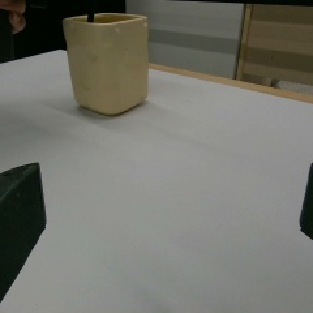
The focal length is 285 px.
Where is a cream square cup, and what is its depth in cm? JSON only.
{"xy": [107, 62], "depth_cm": 31.6}
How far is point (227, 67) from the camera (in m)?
1.514
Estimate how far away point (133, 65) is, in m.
0.343
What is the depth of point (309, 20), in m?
1.210
